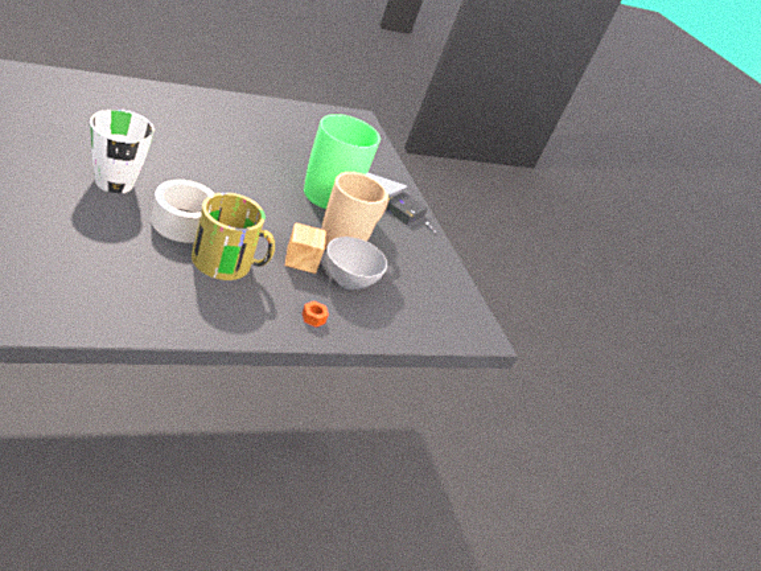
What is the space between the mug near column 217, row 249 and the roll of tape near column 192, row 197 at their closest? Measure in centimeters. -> approximately 0.6 centimeters
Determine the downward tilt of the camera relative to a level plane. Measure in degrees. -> approximately 36°
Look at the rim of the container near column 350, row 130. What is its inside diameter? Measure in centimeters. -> approximately 10.1 centimeters
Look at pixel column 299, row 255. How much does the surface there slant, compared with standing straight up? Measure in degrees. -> approximately 0°
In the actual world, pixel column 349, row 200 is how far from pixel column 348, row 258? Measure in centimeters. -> approximately 9.6 centimeters
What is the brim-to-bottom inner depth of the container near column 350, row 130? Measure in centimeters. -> approximately 13.2 centimeters
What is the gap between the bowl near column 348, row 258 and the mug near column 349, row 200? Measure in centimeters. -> approximately 0.9 centimeters
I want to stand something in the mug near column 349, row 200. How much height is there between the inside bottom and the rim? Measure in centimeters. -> approximately 11.0 centimeters
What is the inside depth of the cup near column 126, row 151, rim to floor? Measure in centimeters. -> approximately 10.3 centimeters
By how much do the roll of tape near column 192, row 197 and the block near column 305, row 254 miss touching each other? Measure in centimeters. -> approximately 12.1 centimeters
